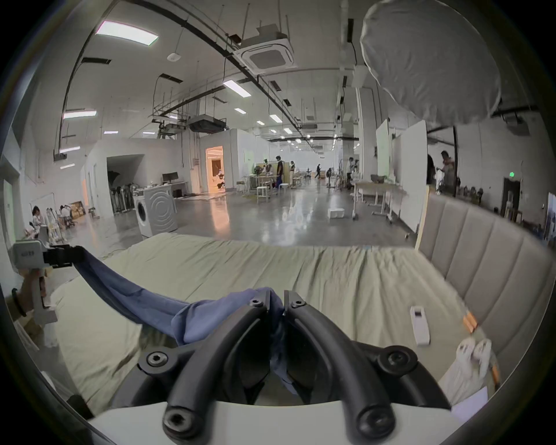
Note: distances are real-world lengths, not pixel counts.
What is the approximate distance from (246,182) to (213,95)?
462.7 cm

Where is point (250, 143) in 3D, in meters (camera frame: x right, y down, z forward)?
(-1.347, -3.850, 7.389)

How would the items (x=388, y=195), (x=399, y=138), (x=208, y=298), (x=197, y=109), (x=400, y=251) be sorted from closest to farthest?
1. (x=208, y=298)
2. (x=400, y=251)
3. (x=399, y=138)
4. (x=388, y=195)
5. (x=197, y=109)

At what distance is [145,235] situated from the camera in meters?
2.331

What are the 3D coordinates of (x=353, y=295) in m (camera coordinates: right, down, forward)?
(0.268, 0.262, 0.511)

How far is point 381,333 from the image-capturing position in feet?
1.102

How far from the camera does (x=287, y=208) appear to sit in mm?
4087

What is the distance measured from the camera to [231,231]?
2.667m

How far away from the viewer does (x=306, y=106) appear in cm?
698.6

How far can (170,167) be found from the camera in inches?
259.37

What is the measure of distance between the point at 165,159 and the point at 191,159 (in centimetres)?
130.5

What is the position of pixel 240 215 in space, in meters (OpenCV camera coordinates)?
(-0.846, -0.147, 3.598)

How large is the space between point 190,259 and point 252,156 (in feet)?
25.066

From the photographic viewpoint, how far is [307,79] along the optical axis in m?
5.166

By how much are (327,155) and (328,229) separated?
5.477 metres

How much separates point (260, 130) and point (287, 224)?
6483mm

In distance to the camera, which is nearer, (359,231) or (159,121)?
(359,231)

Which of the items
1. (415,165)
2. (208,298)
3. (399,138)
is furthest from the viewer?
(399,138)

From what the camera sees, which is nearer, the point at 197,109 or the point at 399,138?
the point at 399,138

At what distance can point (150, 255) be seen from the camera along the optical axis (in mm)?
820

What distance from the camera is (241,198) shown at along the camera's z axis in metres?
5.725

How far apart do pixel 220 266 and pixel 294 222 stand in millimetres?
2362

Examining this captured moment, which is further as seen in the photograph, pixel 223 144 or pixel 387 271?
pixel 223 144
